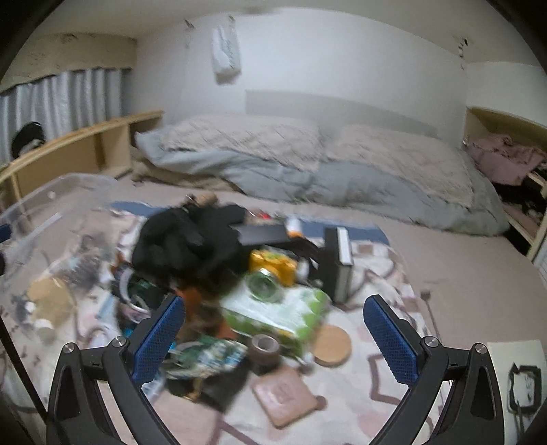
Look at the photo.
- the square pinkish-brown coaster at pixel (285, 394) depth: 19.7 cm
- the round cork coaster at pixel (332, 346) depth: 25.1 cm
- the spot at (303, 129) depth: 72.9 cm
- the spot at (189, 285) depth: 26.0 cm
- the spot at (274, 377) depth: 21.6 cm
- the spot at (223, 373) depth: 20.4 cm
